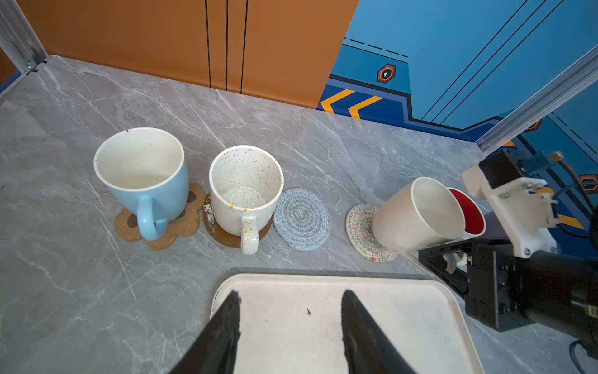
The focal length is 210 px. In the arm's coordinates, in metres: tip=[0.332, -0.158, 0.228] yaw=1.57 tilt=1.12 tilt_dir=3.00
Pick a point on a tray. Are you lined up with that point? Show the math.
Tray: pixel (388, 307)
Going straight down, the gripper lands at: (241, 332)
Error right in the picture ≈ 0.217 m
Error up in the picture ≈ 0.030 m
Picture right, in the arm's axes = (cos(yaw), sin(yaw)) = (cos(1.57), sin(1.57)) = (0.001, 1.000)
Picture up, in the arm's axes = (-sin(yaw), cos(yaw)) = (-1.000, 0.001)
Move = error right * picture right + error up * picture up = 0.217 * (0.001, 1.000) + 0.030 * (-1.000, 0.001) = (-0.030, 0.217) m
New position = tip + move = (0.332, -0.158) + (-0.030, 0.217) = (0.302, 0.059) m
Length of the move = sqrt((-0.030)^2 + 0.217^2) = 0.219 m
Lined up (within 0.02 m)? 0.219 >= 0.02, so no
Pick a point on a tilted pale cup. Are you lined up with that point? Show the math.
Tilted pale cup: pixel (418, 214)
Going straight down, the gripper lands at: (241, 332)
Error right in the picture ≈ 0.186 m
Error up in the picture ≈ 0.107 m
Picture right, in the arm's axes = (cos(yaw), sin(yaw)) = (cos(1.57), sin(1.57)) = (0.001, 1.000)
Picture up, in the arm's axes = (-sin(yaw), cos(yaw)) = (-1.000, 0.001)
Move = error right * picture right + error up * picture up = 0.186 * (0.001, 1.000) + 0.107 * (-1.000, 0.001) = (-0.107, 0.186) m
New position = tip + move = (0.332, -0.158) + (-0.107, 0.186) = (0.225, 0.028) m
Length of the move = sqrt((-0.107)^2 + 0.186^2) = 0.215 m
Lined up (within 0.02 m)? 0.215 >= 0.02, so no
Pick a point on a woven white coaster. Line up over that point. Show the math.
Woven white coaster: pixel (362, 226)
Going straight down, the gripper lands at: (241, 332)
Error right in the picture ≈ 0.195 m
Error up in the picture ≈ 0.150 m
Picture right, in the arm's axes = (cos(yaw), sin(yaw)) = (cos(1.57), sin(1.57)) = (0.001, 1.000)
Picture up, in the arm's axes = (-sin(yaw), cos(yaw)) = (-1.000, 0.001)
Move = error right * picture right + error up * picture up = 0.195 * (0.001, 1.000) + 0.150 * (-1.000, 0.001) = (-0.150, 0.195) m
New position = tip + move = (0.332, -0.158) + (-0.150, 0.195) = (0.182, 0.037) m
Length of the move = sqrt((-0.150)^2 + 0.195^2) = 0.246 m
Lined up before moving (within 0.02 m)? 0.246 >= 0.02, so no
